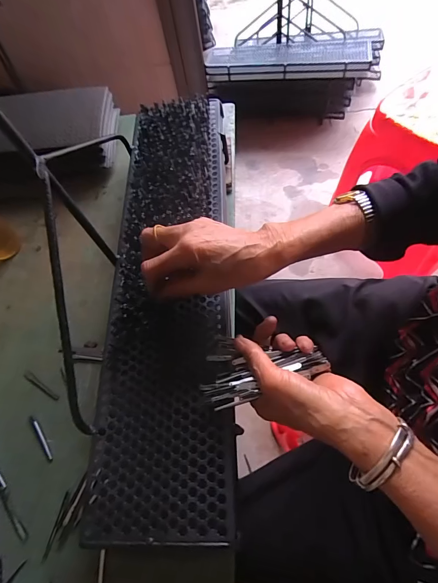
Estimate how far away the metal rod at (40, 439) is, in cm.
39.9
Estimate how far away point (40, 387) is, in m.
0.431
